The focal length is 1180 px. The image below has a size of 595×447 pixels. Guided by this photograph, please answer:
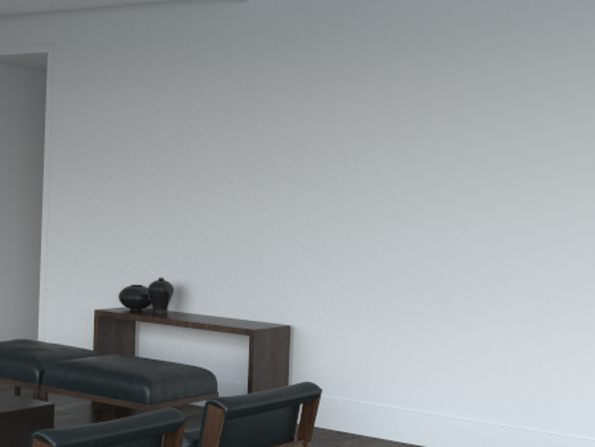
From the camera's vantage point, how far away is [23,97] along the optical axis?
9841 mm

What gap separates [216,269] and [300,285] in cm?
69

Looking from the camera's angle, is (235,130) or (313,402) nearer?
(313,402)

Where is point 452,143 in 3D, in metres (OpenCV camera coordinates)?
(0.90, -0.46, 6.82)

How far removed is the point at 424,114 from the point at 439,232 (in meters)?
0.70

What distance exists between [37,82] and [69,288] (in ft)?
7.21

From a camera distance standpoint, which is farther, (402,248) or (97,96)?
(97,96)

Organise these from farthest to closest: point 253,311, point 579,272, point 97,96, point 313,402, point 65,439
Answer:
point 97,96
point 253,311
point 579,272
point 313,402
point 65,439

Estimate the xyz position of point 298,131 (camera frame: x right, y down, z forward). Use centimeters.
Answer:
(1, -58, 745)

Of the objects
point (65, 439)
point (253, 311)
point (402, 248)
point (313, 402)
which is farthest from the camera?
point (253, 311)

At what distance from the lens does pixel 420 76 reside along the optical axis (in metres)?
6.94

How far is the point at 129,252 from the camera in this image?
8.30 m

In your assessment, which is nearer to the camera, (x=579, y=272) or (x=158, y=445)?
(x=158, y=445)

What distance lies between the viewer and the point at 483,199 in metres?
6.71

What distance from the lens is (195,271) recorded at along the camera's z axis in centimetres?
795

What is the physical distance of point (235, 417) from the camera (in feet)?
14.2

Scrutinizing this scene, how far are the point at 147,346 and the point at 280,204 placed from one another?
1.51 metres

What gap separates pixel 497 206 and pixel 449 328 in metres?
0.77

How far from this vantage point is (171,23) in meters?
8.07

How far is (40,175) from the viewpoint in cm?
1004

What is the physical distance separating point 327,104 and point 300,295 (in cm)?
122

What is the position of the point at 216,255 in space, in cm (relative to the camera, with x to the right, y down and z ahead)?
(-54, 21, 784)

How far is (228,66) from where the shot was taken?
7.78 metres
